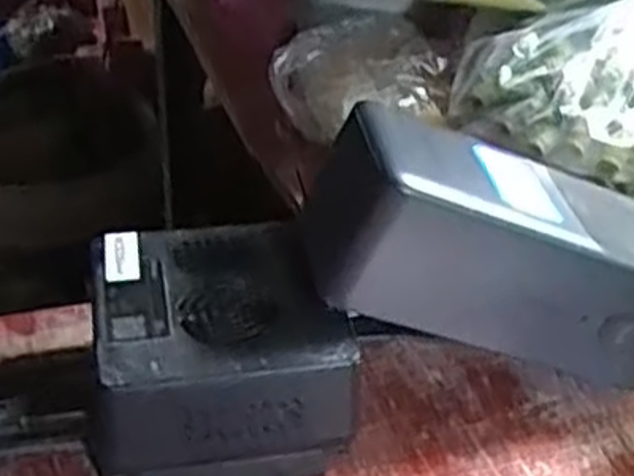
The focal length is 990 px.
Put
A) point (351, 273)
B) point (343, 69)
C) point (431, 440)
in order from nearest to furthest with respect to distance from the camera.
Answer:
point (351, 273), point (431, 440), point (343, 69)

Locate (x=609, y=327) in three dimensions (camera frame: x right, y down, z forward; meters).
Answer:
(0.095, 0.029, 0.318)

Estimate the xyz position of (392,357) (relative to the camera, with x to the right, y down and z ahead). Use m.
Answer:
(0.027, 0.043, 0.354)

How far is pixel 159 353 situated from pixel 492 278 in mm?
102

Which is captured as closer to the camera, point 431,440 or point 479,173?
point 479,173

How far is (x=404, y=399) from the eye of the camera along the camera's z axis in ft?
1.132

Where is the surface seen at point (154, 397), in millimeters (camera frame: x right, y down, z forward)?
(-45, 45, 279)

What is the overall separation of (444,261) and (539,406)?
78 millimetres

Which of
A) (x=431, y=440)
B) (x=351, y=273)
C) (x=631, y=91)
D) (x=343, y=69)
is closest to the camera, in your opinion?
(x=351, y=273)

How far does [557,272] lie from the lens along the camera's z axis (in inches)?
11.95

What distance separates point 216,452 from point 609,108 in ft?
0.703

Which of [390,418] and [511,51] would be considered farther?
[511,51]

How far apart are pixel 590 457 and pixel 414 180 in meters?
0.114

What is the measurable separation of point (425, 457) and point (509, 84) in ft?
0.555

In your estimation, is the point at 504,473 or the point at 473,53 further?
the point at 473,53

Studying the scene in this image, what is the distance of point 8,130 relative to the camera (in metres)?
1.267

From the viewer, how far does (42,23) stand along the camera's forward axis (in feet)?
6.558

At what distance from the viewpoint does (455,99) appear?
1.417 feet

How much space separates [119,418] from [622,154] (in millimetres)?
227

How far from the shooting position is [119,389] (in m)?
0.275

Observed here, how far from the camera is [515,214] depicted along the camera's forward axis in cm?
29.4

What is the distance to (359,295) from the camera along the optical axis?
0.972 ft

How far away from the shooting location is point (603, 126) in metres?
0.394
